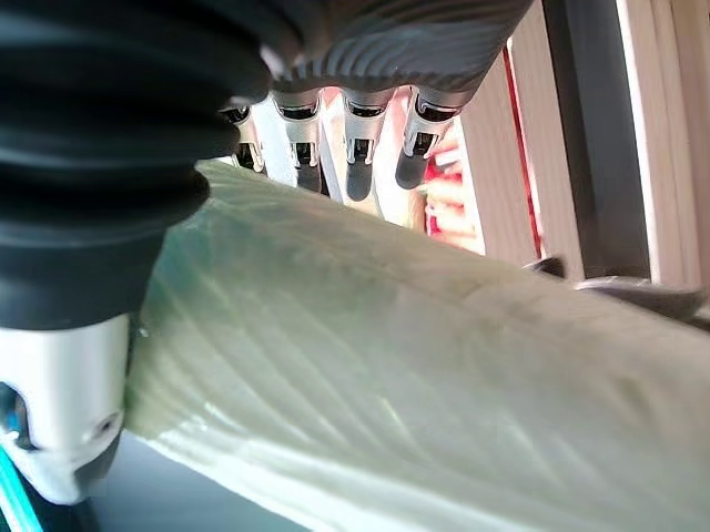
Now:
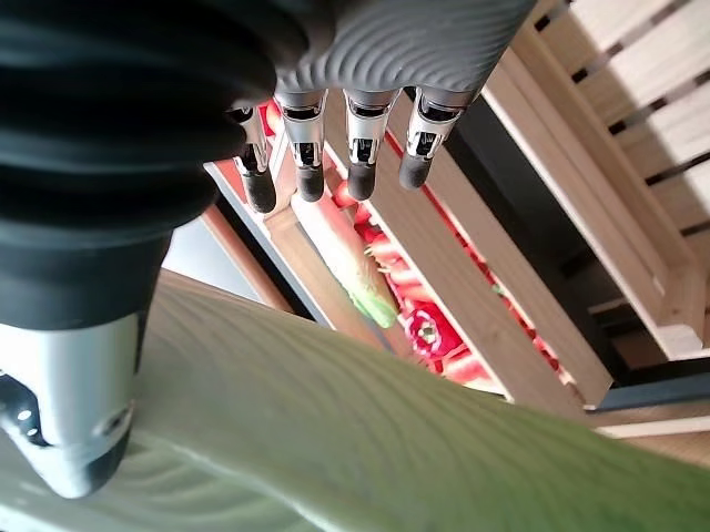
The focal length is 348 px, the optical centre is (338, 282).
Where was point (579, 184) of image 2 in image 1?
[672, 190]
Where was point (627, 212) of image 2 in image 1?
[699, 237]
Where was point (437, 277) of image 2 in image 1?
[495, 228]
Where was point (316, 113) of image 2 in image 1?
on the gripper
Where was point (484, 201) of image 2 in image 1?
[572, 171]
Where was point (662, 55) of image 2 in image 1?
out of view
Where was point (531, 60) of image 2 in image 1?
[688, 42]
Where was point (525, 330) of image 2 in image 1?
hidden
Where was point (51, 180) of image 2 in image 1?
on the gripper
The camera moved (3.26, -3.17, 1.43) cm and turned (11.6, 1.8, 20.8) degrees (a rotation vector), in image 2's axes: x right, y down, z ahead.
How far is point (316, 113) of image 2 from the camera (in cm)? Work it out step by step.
Match in image 1: it moves with the camera, so can't triangulate
Depth by eye ≈ 13.5 cm
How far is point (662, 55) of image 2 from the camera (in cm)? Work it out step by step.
Match in image 1: out of view, so can't triangulate
Depth by eye ≈ 38.3 cm
